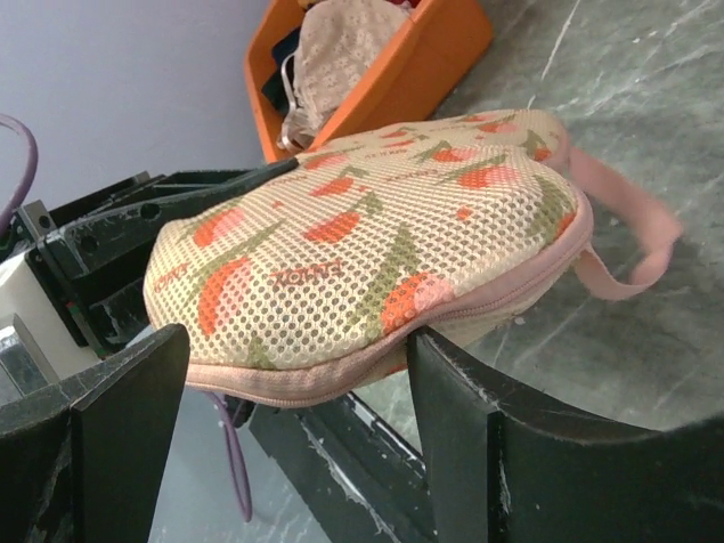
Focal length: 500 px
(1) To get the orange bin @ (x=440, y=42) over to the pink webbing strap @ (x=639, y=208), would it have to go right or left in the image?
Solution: right
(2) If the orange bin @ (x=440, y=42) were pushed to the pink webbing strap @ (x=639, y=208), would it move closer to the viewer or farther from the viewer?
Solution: closer
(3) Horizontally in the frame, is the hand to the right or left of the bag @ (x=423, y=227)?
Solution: left
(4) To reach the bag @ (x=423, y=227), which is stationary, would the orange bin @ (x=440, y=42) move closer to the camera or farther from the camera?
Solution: closer
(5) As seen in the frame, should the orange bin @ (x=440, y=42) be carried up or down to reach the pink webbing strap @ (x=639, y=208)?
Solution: down
